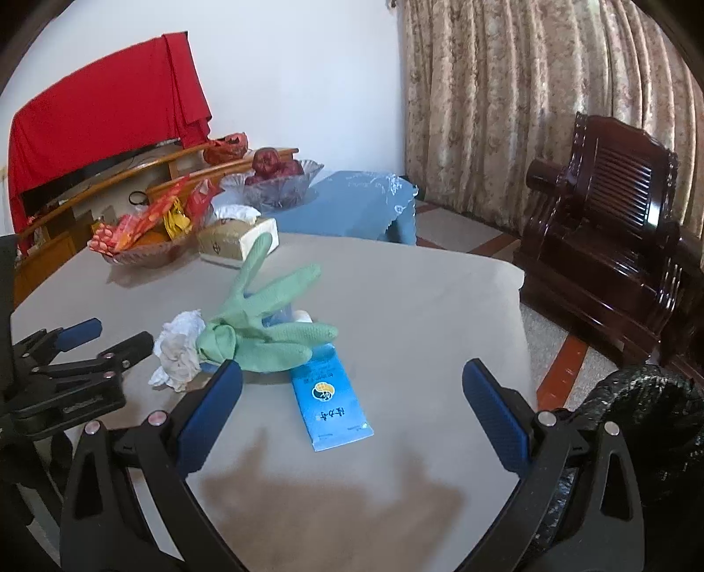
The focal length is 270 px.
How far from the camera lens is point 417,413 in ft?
0.636

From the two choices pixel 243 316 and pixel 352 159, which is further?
pixel 352 159

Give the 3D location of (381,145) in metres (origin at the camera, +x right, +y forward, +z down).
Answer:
(0.252, 2.155, -1.271)

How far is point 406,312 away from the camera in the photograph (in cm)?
29.5

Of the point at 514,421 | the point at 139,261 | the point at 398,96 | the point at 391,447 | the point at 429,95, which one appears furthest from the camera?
the point at 398,96

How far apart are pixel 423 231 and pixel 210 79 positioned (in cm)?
172.6

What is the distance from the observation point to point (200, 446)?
0.065 meters

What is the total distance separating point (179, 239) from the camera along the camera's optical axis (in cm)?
38.1

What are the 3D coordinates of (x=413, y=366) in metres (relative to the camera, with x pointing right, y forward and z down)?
(0.054, 0.233, 0.071)

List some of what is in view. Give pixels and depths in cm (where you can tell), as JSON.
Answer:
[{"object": "black bag", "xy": [651, 418]}, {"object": "glove", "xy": [264, 335], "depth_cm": 21.2}, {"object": "dark wooden armchair", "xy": [616, 229]}]

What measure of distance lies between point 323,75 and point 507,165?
1.478 metres

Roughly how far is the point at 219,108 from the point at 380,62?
4.635 feet

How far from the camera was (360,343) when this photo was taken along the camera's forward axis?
0.261 meters

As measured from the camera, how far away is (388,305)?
307 millimetres

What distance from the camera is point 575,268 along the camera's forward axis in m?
0.772

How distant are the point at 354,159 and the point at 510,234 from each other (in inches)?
53.67

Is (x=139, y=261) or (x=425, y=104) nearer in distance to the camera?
(x=139, y=261)

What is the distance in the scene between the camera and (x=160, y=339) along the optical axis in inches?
8.46
